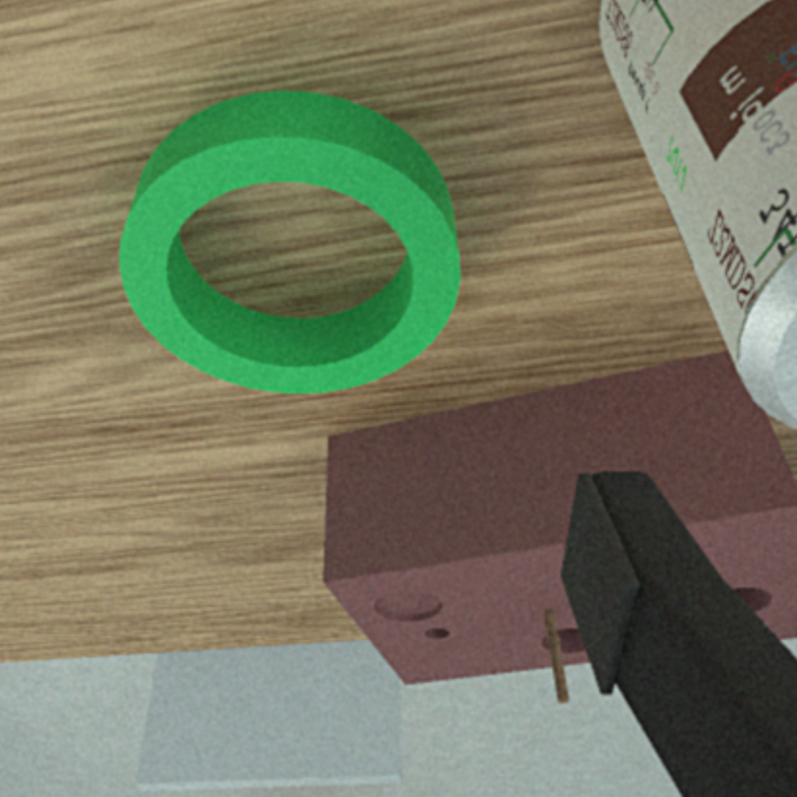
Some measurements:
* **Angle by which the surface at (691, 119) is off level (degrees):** 90 deg
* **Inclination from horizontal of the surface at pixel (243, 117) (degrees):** 90 deg
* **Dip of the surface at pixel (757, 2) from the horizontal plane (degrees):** 90 deg
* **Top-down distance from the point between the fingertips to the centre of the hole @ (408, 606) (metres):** 0.20 metres
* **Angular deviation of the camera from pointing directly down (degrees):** 50 deg
